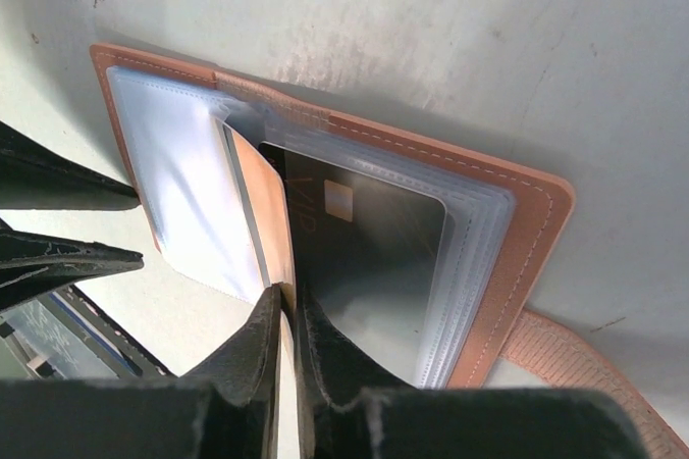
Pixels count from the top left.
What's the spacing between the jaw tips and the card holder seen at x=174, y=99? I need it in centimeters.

7.5 cm

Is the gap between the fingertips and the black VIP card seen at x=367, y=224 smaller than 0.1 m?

yes

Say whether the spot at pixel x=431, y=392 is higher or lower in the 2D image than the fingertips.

lower

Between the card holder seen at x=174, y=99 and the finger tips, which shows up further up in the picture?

the card holder seen at x=174, y=99

